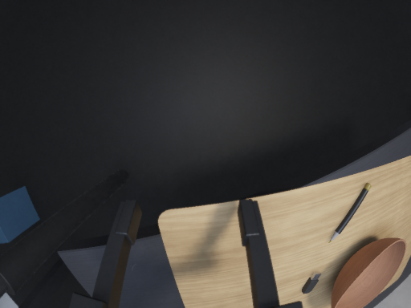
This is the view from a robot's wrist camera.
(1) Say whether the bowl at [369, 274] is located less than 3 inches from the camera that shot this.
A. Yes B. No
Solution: B.
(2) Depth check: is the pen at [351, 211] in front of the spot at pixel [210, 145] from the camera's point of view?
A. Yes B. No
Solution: A.
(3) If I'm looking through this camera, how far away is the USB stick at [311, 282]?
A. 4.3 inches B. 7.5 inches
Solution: B.
